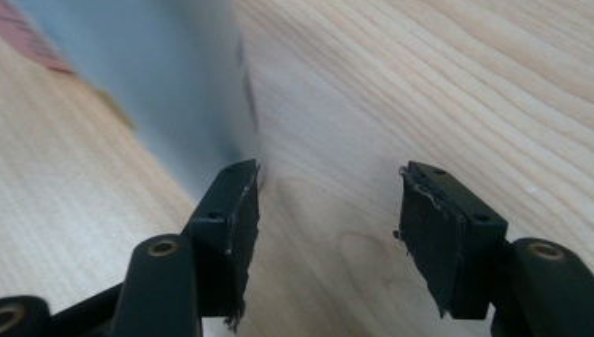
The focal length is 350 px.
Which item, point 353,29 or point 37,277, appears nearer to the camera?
point 37,277

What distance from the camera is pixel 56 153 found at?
13.8 cm

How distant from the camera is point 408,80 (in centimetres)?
14.9

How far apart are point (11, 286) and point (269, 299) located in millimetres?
88

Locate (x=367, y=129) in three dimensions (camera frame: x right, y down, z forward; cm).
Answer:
(2.8, -1.6, 13.9)

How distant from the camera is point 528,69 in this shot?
0.491 ft

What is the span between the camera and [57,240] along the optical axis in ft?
0.402

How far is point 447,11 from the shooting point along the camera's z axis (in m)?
0.166

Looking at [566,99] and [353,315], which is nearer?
[353,315]

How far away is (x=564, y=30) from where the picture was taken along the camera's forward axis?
6.24 inches

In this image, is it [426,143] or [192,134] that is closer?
[192,134]

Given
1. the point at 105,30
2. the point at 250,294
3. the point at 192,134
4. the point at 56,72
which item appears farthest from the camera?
the point at 56,72

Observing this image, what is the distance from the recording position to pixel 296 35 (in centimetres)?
16.1

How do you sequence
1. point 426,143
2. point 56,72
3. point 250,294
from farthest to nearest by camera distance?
point 56,72 → point 426,143 → point 250,294

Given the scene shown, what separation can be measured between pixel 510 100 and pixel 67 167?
18.1cm

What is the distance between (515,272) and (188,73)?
7.7 cm

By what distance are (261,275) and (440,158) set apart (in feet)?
0.263

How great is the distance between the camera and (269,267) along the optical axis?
0.117 meters

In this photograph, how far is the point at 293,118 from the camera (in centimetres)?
14.2

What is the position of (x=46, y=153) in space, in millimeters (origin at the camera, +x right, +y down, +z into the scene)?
(-101, -6, 138)

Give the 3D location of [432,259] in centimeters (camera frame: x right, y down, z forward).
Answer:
(3.2, 2.1, 8.0)

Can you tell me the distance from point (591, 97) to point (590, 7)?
55 mm

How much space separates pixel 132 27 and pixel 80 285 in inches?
3.73
